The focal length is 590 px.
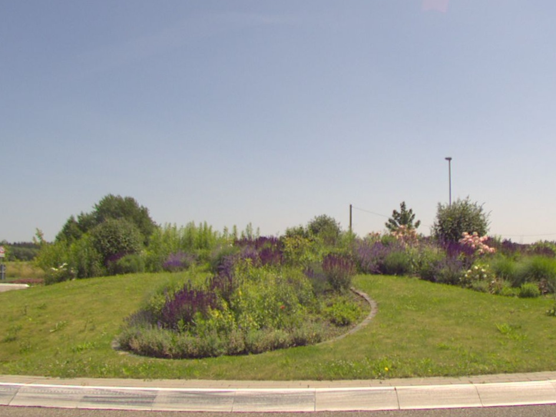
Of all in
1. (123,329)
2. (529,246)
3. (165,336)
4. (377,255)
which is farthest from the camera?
(529,246)

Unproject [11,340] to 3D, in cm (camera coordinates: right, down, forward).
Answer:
(-444, 215, 993)

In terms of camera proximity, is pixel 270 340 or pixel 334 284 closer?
pixel 270 340

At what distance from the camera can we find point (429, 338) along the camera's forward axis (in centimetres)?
773

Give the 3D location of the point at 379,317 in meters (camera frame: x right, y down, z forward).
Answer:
(1.60, 1.67, 9.05)

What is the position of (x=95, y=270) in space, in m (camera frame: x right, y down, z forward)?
(-5.34, 1.77, 17.44)

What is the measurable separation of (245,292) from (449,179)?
33734 millimetres

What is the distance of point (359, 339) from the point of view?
779cm

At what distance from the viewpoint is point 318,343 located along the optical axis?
7.82 meters

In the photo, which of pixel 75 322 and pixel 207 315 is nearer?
pixel 207 315

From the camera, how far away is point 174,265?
16467 mm

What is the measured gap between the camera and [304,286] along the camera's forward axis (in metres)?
9.81

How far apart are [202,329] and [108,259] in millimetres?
11263

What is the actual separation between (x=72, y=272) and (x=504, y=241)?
12941 millimetres

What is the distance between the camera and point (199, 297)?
8.26 metres

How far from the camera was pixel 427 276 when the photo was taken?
12446mm

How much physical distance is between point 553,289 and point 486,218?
6.09 metres

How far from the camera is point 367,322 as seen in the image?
890 centimetres

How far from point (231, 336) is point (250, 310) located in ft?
2.81

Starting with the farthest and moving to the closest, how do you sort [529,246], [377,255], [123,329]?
[529,246], [377,255], [123,329]

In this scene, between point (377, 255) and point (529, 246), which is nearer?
point (377, 255)

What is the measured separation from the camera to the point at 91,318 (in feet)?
34.9

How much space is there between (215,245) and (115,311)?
21.5ft
